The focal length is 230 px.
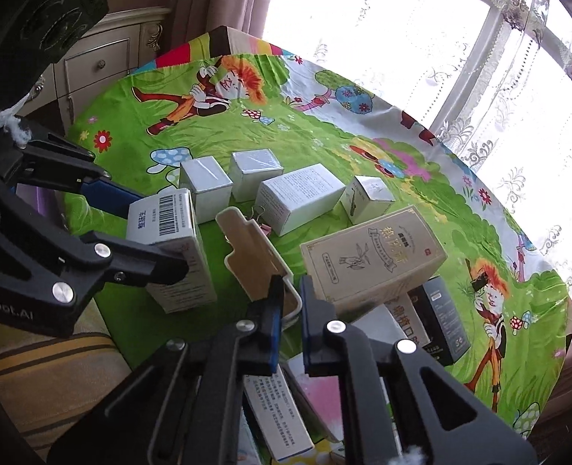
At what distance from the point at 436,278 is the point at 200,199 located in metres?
0.221

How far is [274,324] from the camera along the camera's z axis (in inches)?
3.26

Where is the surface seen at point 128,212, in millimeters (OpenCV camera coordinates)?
(-97, -11, 116)

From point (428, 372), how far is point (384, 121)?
527 millimetres

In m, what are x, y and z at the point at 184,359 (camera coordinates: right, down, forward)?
(-0.034, 0.043, 0.063)

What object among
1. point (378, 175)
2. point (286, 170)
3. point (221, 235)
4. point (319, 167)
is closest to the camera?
point (221, 235)

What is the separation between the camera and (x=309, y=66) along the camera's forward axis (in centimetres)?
49.9

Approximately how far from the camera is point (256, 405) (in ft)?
0.326

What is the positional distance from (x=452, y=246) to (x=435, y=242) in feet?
0.694

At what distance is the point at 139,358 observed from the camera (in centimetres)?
11.9

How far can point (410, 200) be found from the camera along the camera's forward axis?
324 millimetres

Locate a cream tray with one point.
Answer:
(256, 250)

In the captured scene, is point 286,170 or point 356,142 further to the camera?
point 356,142

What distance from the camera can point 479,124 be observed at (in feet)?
1.157

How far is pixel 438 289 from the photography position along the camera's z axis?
17.2 centimetres

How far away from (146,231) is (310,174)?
0.171 meters

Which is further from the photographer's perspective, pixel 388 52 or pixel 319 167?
pixel 388 52

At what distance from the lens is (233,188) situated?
0.723 feet
